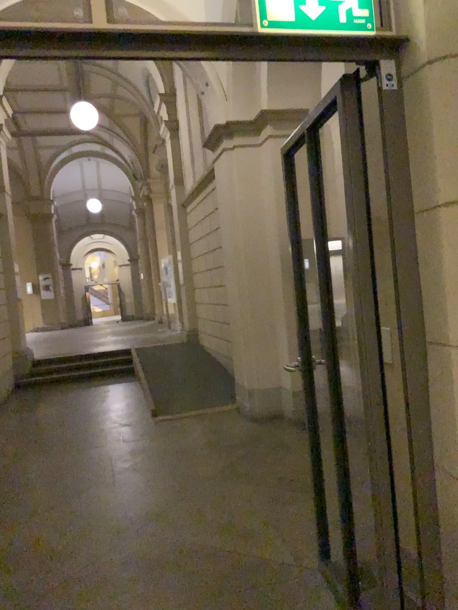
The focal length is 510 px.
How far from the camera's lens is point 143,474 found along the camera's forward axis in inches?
157

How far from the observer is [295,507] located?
321 centimetres

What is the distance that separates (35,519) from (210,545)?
4.25 ft

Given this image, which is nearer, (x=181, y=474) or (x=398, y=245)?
(x=398, y=245)

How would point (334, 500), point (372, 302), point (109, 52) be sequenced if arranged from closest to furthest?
point (109, 52)
point (372, 302)
point (334, 500)

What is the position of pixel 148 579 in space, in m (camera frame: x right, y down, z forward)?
(-0.40, 1.41, 2.56)

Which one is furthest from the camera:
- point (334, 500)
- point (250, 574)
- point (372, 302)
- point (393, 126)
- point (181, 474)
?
point (181, 474)

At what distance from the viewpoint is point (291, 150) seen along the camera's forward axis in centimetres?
210

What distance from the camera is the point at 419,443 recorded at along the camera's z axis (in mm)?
1609

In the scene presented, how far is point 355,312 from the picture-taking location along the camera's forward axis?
1.77 meters

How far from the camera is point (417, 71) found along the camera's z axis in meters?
1.48

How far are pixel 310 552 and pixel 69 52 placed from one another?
2.51 metres

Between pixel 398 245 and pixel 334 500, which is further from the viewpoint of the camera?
pixel 334 500

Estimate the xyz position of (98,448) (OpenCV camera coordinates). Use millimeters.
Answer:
(-1217, 1401, 4766)

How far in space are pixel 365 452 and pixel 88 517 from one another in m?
2.19

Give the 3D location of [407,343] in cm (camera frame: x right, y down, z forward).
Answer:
(57, 14, 162)

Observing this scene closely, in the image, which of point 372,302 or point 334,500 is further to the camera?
point 334,500

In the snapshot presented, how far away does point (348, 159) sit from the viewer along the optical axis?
169 centimetres

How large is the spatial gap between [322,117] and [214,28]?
65cm

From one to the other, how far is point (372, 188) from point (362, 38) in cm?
45

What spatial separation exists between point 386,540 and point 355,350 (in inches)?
25.7

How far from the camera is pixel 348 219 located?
1.74 metres

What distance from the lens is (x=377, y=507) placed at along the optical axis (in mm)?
1765
